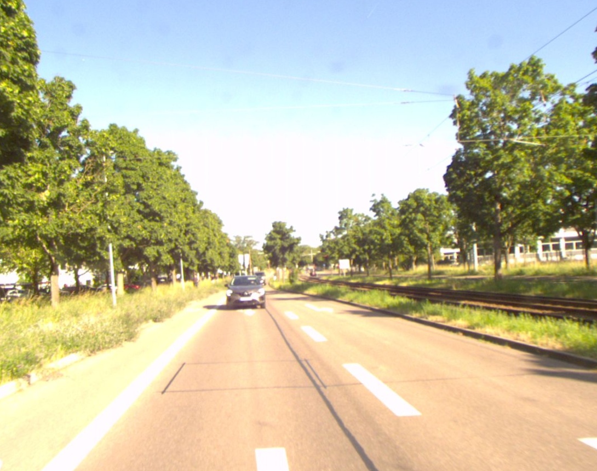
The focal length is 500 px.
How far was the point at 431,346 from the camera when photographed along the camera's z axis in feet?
34.6

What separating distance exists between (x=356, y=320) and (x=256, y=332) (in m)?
4.01

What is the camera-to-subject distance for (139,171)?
106ft

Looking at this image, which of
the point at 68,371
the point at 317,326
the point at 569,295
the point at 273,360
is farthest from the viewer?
the point at 569,295

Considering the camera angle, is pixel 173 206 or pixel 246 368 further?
pixel 173 206

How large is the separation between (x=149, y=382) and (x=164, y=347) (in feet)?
12.8

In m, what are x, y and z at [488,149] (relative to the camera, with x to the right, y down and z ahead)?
(10.33, -4.69, 29.78)

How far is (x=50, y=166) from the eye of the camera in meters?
21.5

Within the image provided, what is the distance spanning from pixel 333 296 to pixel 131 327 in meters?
17.6

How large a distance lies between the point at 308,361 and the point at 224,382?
2.17 meters

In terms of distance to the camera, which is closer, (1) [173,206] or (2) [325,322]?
(2) [325,322]

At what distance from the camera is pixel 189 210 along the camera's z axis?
4536 cm

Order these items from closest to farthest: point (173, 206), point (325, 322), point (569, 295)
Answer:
point (325, 322)
point (569, 295)
point (173, 206)

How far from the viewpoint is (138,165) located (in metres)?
32.4

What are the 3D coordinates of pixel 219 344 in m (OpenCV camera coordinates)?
(-1.94, 2.62, 11.61)

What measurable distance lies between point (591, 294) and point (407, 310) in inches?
358

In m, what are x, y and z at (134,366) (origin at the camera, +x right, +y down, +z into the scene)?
(-3.13, 2.48, 8.95)

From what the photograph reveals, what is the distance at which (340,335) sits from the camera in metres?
12.8

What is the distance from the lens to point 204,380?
7.60 m

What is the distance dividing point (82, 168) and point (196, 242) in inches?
981

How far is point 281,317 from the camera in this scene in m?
18.6

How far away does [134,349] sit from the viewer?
437 inches

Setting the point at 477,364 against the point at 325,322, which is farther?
the point at 325,322
